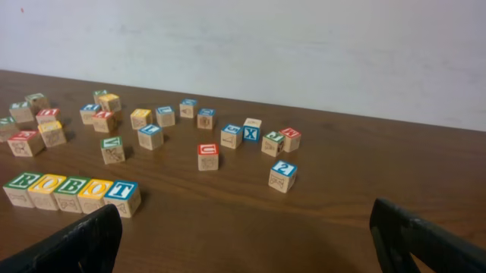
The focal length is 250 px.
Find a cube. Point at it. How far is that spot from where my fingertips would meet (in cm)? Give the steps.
Where the fingertips would meet: at (239, 225), depth: about 9.5 cm
Cube: at (284, 170), depth: about 34.5 cm
Ahead = object depth - fingertip depth = 34.5 - 9.5 = 25.0 cm
Right of the fingertips: about 6.2 cm
Down from the fingertips: about 1.4 cm
Total distance = sqrt(ahead^2 + right^2 + down^2) = sqrt(25.0^2 + 6.2^2 + 1.4^2) = 25.8 cm
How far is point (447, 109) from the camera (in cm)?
55.2
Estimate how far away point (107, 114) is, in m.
0.459
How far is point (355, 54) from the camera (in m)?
0.533
